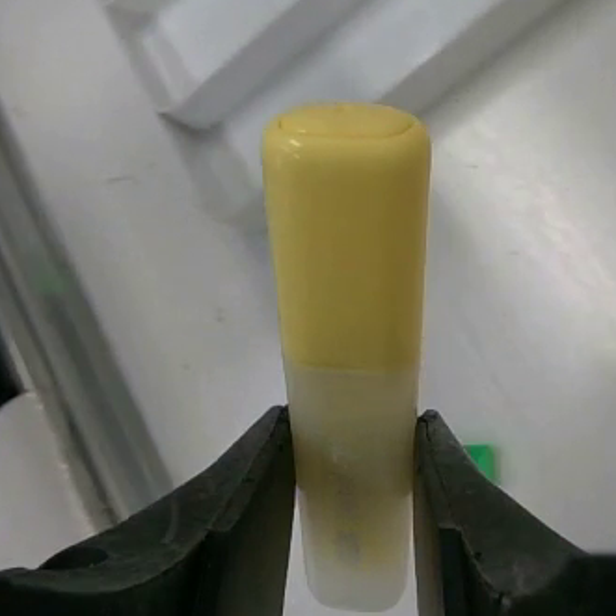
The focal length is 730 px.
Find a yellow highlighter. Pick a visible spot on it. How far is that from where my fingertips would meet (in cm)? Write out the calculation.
Where the fingertips would meet: pixel (354, 425), depth ~ 14.9 cm
Yellow highlighter: pixel (343, 265), depth ~ 10.7 cm
Forward = object depth - fingertip depth = 10.7 - 14.9 = -4.2 cm
Right of the fingertips ~ 0.0 cm
Down from the fingertips ~ -2.9 cm
Straight-line distance = sqrt(forward**2 + right**2 + down**2) = sqrt((-4.2)**2 + 0.0**2 + (-2.9)**2) = 5.1 cm
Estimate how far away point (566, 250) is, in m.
0.382
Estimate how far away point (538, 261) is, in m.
0.387
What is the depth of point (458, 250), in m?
0.404
